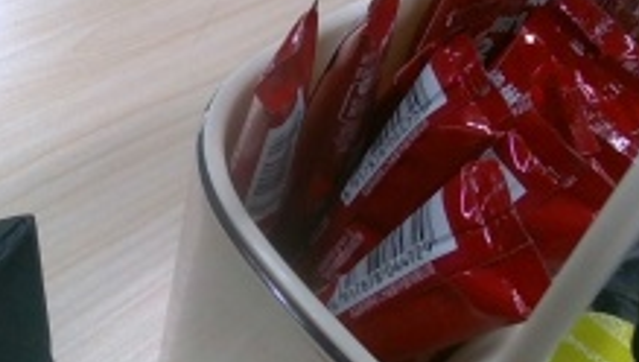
Determine the distance from the spot at pixel x=339, y=156 to the spot at pixel x=631, y=159.
a: 4.0 cm
b: 6.3 cm
b: 6.3 cm

Between the spot at pixel x=45, y=141 and the spot at pixel x=103, y=348, which is further from where the shot was taken?
a: the spot at pixel x=45, y=141
b: the spot at pixel x=103, y=348
a: the spot at pixel x=45, y=141

Tell me: the spot at pixel x=284, y=340 or the spot at pixel x=339, y=156, which is nearer the camera?
a: the spot at pixel x=284, y=340
b: the spot at pixel x=339, y=156
a: the spot at pixel x=284, y=340

The spot at pixel x=631, y=159: more than 23 cm from the lens or not?
a: Yes
b: No
b: No

the depth at the spot at pixel x=144, y=30?
a: 49.5 cm
b: 33.5 cm
b: 33.5 cm

What's the depth to the spot at pixel x=249, y=1?
a: 74.3 cm
b: 38.1 cm
c: 144.8 cm
b: 38.1 cm

